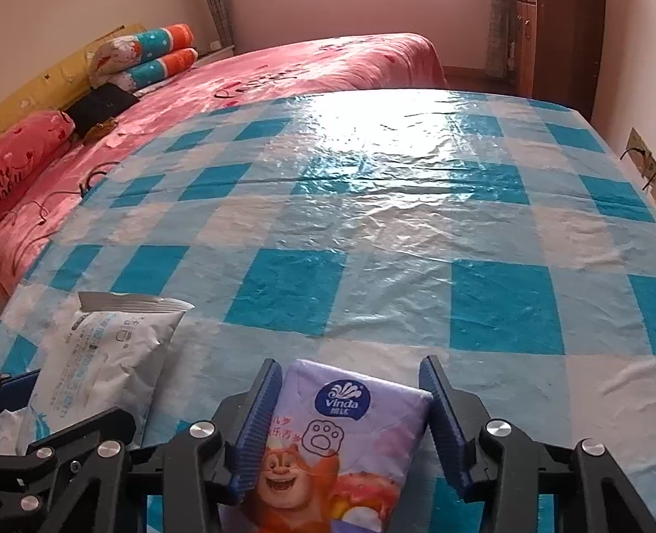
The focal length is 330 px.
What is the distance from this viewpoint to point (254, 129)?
365 millimetres

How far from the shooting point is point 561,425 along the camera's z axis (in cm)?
10.3

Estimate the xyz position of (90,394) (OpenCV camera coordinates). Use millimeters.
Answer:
(-117, 59, 125)

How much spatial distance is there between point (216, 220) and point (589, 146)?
35.4 centimetres

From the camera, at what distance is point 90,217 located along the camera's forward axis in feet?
1.02

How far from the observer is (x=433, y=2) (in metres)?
1.73

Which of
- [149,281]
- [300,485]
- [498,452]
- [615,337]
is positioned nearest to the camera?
[498,452]

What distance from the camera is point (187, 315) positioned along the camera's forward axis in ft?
0.60

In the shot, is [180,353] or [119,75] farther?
[119,75]

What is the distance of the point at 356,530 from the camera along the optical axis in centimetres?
7.3

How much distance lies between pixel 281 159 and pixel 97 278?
0.626 ft

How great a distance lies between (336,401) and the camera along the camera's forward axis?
0.10 metres

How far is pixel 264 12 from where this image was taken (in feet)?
7.19

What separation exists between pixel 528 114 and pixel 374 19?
236.2cm

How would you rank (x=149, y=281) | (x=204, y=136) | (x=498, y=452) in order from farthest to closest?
(x=204, y=136) → (x=149, y=281) → (x=498, y=452)

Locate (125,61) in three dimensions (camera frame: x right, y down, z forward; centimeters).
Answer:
(-121.2, -121.1, 143.7)

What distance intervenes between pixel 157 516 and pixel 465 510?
129mm

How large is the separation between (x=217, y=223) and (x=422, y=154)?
0.17 m

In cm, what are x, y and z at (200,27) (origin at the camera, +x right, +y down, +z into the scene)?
(-118.1, -214.4, 229.7)

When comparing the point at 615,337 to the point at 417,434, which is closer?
the point at 417,434

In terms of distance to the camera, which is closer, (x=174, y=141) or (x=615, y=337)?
(x=615, y=337)

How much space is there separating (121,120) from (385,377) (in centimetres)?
161.7

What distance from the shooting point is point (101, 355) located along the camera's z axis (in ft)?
0.47
